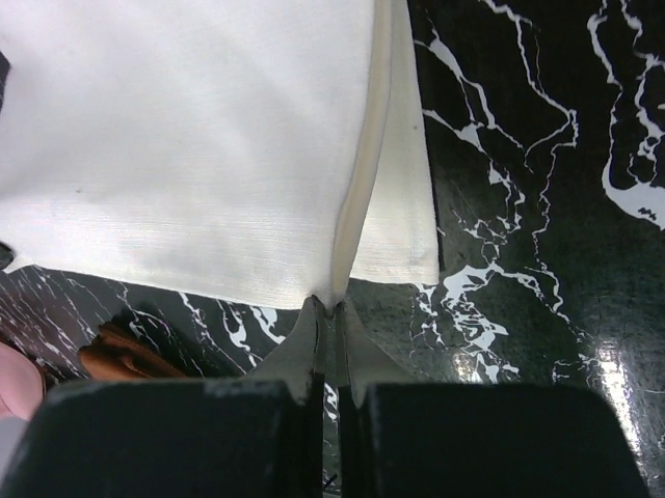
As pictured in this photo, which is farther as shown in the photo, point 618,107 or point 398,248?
point 398,248

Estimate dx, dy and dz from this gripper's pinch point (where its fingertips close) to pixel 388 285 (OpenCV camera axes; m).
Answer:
(0.030, -0.002, 0.072)

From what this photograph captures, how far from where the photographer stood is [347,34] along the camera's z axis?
0.479 ft

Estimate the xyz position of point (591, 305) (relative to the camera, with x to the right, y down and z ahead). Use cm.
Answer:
(11.3, 2.3, 17.8)

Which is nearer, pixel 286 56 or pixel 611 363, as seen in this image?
pixel 286 56

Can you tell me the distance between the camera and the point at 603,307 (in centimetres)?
17.6

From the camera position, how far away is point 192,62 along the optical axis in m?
0.19

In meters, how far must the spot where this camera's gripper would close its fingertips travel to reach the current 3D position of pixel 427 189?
0.07

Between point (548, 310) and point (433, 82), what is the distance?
4.54 inches

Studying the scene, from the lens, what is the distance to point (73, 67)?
23.0 cm

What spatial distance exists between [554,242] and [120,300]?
34.8cm

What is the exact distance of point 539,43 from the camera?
0.14m

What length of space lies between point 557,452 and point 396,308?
199mm

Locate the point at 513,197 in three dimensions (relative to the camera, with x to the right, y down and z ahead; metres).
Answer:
(0.074, -0.023, 0.169)

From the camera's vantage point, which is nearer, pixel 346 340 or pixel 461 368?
pixel 346 340

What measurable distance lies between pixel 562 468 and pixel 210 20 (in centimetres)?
20.8

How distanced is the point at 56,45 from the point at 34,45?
0.059 ft

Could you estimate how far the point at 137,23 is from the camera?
0.20 meters

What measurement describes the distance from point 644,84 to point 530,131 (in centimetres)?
3.6

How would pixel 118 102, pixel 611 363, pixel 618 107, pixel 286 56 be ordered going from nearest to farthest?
1. pixel 618 107
2. pixel 286 56
3. pixel 611 363
4. pixel 118 102

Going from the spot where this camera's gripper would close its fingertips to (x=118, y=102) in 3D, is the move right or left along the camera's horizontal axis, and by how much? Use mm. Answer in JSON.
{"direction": "left", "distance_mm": 114}

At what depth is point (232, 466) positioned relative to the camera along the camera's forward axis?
0.131ft

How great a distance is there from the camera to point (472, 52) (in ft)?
0.49

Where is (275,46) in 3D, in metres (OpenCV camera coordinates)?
(-0.024, -0.083, 0.162)

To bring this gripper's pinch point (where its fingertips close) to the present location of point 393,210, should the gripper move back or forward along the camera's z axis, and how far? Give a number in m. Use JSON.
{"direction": "forward", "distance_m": 0.044}

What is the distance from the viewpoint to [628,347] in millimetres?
180

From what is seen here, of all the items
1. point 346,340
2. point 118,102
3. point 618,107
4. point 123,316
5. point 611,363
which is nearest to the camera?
point 346,340
